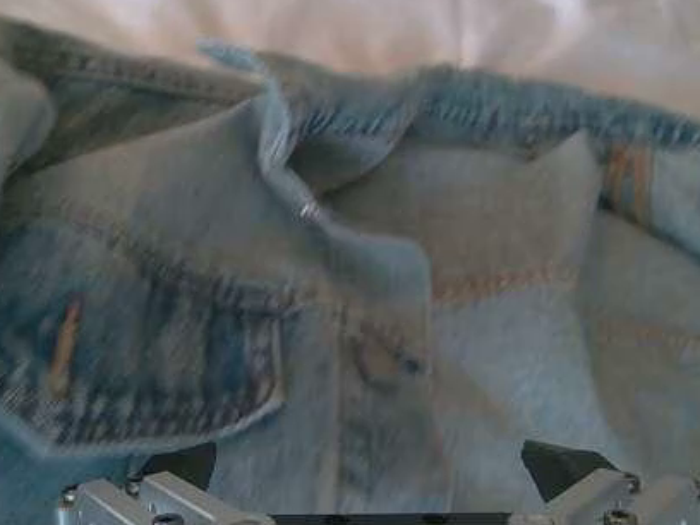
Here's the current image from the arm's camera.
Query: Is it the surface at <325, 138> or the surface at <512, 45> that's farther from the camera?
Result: The surface at <512, 45>.
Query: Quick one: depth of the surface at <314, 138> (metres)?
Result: 0.302 meters.
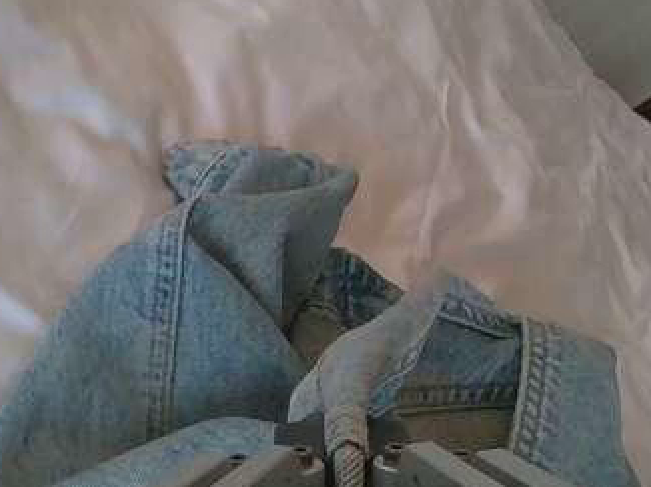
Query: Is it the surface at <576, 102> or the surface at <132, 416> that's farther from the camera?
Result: The surface at <576, 102>.
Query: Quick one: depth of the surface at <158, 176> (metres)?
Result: 0.432 meters.
